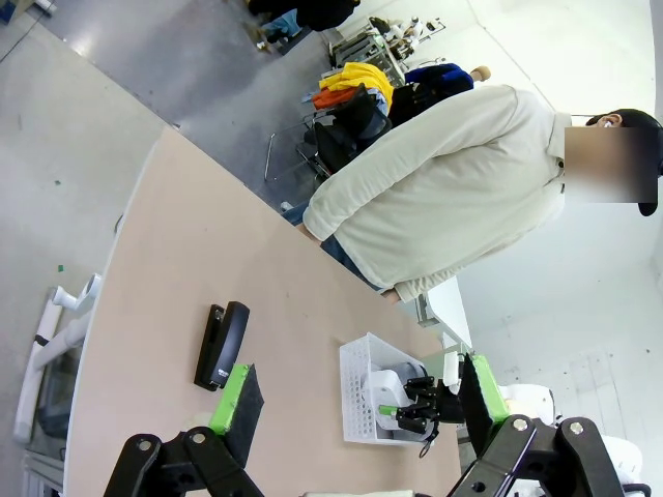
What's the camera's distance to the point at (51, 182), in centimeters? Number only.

107

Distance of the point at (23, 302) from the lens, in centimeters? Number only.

87

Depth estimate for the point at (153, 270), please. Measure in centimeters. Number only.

45

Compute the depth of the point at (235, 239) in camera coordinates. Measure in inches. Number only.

24

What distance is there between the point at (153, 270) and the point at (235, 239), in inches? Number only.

7

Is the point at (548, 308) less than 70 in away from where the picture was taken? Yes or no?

No

